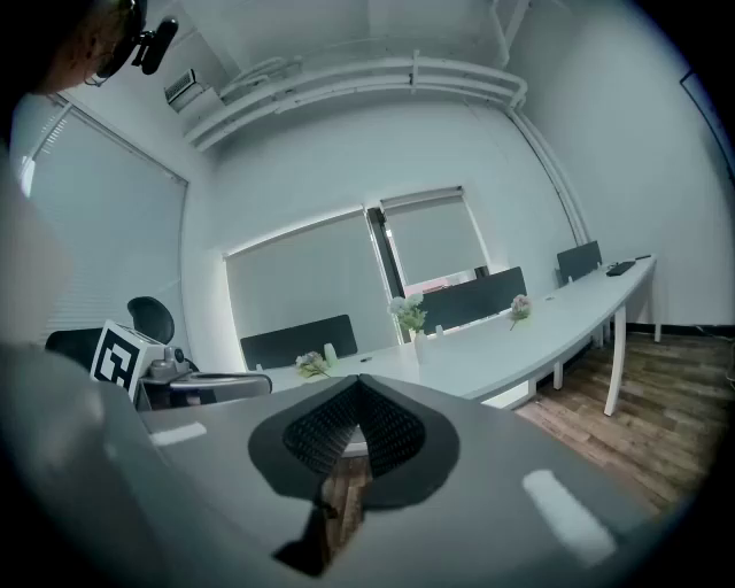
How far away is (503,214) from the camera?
3.356ft

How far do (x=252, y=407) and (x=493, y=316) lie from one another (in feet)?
3.96

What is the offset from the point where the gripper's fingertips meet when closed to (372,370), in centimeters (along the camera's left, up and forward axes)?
(-4.7, -28.9, 60.2)

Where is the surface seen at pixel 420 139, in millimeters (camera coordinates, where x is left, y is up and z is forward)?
(-469, 1235, 1113)

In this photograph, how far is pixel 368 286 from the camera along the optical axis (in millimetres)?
1177

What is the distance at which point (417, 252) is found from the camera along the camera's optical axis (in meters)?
1.22

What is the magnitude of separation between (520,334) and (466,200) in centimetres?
115.5

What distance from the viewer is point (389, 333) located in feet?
3.75

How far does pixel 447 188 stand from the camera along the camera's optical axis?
1223 millimetres

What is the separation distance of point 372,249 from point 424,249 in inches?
15.12

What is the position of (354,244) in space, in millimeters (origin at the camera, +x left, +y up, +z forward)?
(65, 333, 1207)

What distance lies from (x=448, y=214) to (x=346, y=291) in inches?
39.33

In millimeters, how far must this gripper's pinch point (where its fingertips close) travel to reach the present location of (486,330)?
910

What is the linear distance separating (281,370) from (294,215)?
1046mm

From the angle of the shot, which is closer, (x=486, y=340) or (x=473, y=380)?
(x=473, y=380)

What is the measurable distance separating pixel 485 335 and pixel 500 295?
0.39 metres

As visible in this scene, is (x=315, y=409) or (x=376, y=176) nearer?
(x=315, y=409)

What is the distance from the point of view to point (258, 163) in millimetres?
1188

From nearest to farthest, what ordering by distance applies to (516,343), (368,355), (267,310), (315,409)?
1. (315,409)
2. (516,343)
3. (368,355)
4. (267,310)

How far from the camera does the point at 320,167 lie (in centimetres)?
113.7

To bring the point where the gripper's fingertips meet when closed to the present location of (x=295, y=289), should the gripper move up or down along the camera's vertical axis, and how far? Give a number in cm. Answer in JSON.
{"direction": "up", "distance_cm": 5.9}

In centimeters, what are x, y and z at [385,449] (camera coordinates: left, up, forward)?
(-1.1, -7.7, 6.7)

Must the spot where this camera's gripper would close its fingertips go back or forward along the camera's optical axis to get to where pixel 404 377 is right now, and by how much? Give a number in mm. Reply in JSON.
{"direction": "forward", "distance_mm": 456}

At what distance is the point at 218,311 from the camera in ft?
3.70

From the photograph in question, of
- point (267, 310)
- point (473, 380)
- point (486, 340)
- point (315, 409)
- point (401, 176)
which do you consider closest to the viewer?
point (315, 409)

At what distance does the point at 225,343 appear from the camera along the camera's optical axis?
1116 millimetres

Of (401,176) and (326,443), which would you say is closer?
(326,443)
